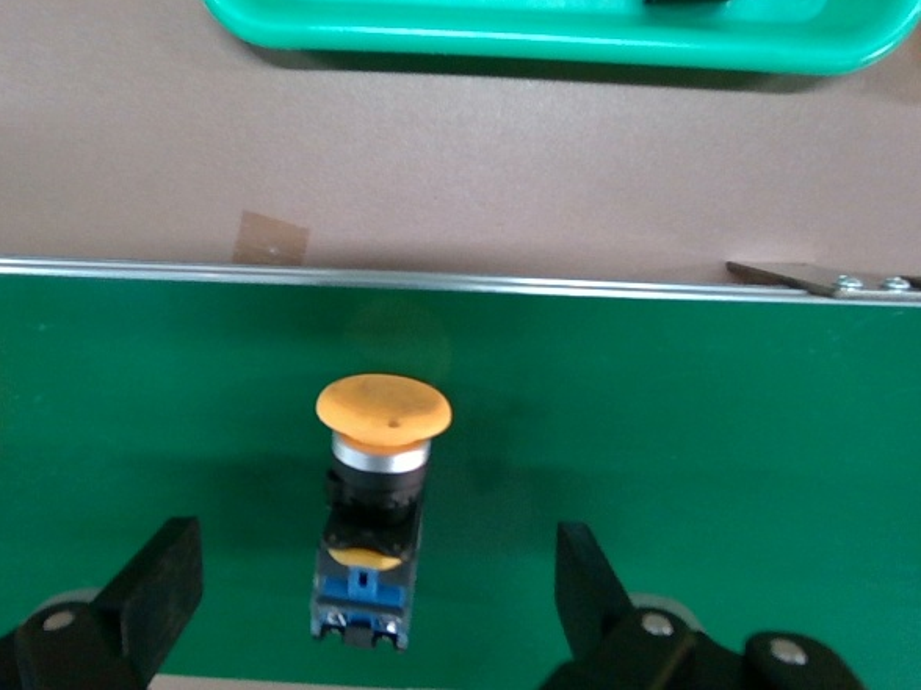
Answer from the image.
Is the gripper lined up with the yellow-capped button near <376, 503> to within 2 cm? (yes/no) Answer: Yes.
